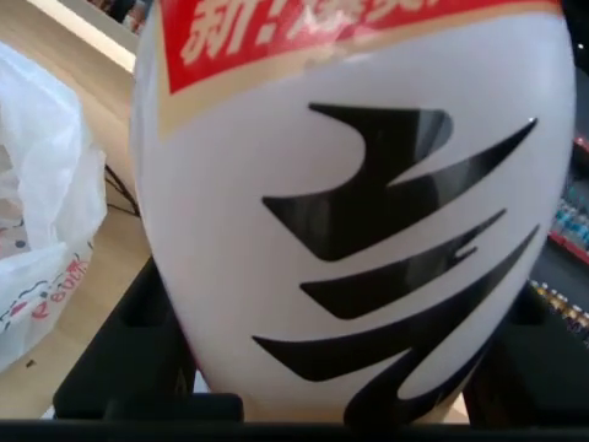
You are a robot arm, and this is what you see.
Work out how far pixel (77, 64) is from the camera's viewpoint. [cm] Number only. 55.2
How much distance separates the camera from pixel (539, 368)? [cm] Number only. 7.1
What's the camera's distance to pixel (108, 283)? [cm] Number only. 38.9
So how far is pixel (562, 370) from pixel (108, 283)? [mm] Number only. 393
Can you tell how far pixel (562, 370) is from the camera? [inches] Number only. 2.8
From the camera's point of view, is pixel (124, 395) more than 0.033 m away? yes
